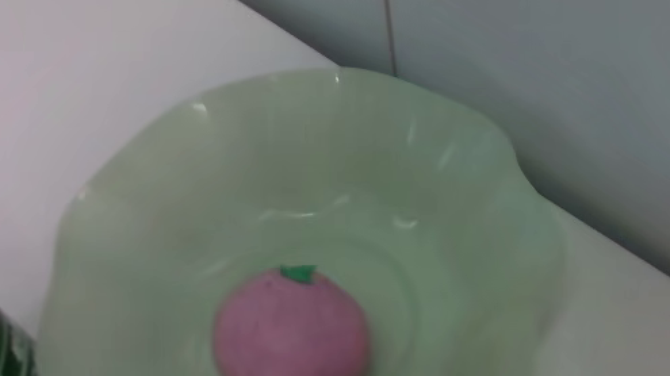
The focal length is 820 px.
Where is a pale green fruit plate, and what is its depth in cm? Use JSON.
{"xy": [352, 173], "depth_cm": 40.9}
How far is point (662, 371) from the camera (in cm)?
37.7
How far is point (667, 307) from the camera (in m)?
0.39
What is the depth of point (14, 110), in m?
0.46
